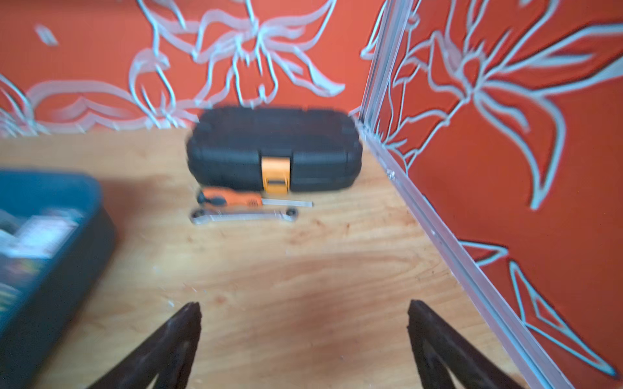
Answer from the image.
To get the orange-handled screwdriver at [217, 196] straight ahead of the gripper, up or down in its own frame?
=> Move the gripper down.
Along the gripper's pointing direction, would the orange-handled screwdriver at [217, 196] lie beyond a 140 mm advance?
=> yes
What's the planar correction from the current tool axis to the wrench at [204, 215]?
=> Move the gripper 132 mm left and 65 mm down.
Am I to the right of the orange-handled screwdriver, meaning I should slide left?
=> yes
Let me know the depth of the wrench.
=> Its depth is about 281 mm.
